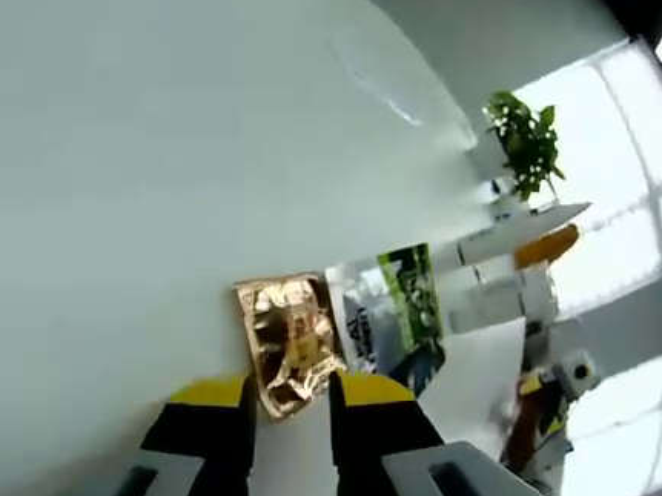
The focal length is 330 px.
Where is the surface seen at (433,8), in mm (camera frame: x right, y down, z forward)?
(979, -2012, 2155)

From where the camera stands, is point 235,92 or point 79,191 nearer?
point 79,191

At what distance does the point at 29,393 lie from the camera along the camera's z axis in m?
0.057

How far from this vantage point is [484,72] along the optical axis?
2.077 metres

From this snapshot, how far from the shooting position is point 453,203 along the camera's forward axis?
0.516m

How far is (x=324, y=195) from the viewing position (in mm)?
209

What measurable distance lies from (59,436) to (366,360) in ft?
0.533

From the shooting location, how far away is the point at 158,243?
109mm

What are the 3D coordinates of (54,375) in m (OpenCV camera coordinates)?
(-0.080, 0.041, 0.065)

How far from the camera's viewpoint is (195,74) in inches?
5.78

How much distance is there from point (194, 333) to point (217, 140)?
0.093 m

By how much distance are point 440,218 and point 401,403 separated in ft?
1.173

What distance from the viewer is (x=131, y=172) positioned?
10.6 cm

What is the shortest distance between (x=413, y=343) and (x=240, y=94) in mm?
216

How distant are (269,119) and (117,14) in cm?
11.4

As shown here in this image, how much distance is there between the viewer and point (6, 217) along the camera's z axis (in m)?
0.063

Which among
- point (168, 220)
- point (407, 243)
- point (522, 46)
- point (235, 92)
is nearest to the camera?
point (168, 220)

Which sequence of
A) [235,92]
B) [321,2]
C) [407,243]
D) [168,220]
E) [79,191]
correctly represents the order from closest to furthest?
[79,191]
[168,220]
[235,92]
[407,243]
[321,2]

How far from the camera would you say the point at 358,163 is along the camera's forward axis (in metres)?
0.266

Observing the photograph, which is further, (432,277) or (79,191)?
(432,277)

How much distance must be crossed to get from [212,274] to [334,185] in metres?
0.121

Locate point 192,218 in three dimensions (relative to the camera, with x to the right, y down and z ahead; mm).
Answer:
(-56, -12, 124)

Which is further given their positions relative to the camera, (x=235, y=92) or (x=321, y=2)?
(x=321, y=2)
